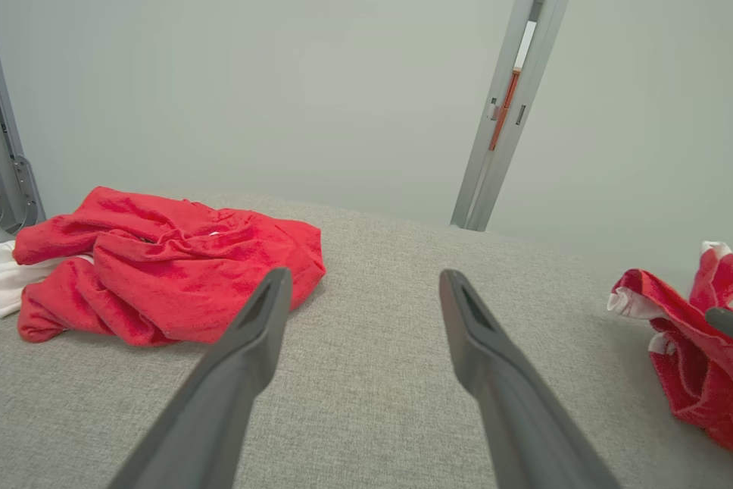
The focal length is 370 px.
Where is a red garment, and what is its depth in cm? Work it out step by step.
Position in the image: (187, 256)
Endpoints: (18, 262), (324, 273)
Span in pixels = √((324 - 18)² + (273 - 262)²) = 306 px
Physical span ≈ 21.5 cm
Depth = focal length × physical span / span in pixels = 370 × 21.5 / 306 = 26.0 cm
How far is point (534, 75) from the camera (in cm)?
64.2
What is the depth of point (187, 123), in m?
0.752
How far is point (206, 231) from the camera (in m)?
0.291
